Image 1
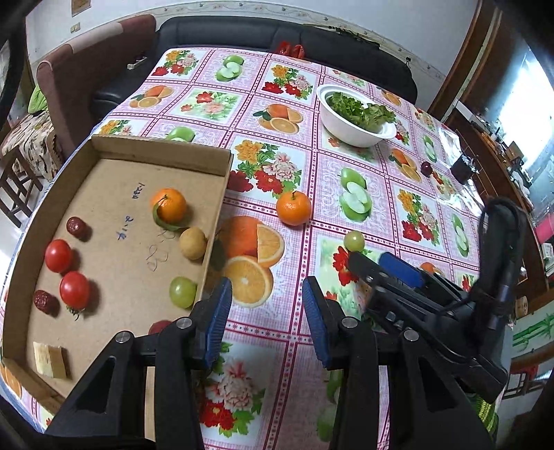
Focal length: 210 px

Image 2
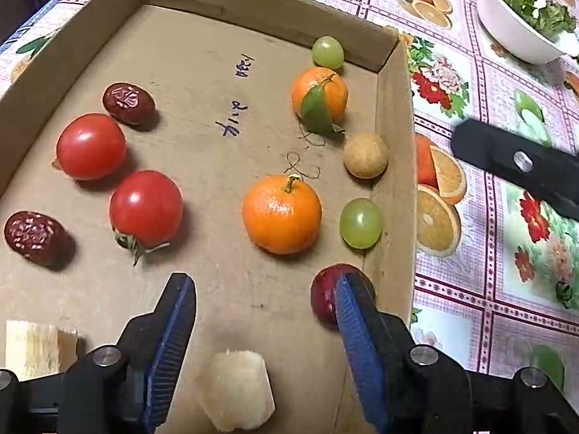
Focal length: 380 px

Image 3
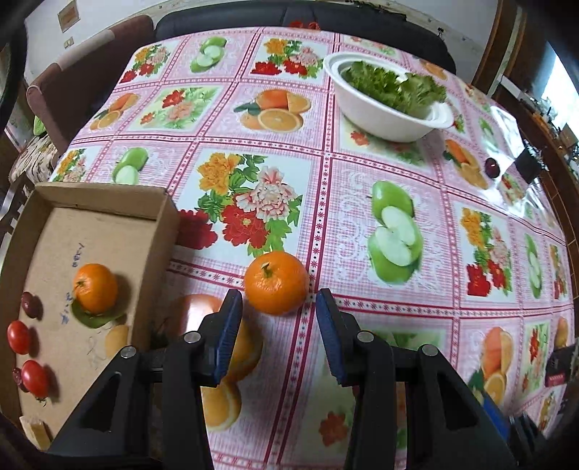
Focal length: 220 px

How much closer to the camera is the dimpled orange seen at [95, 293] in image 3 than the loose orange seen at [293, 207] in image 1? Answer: 102 mm
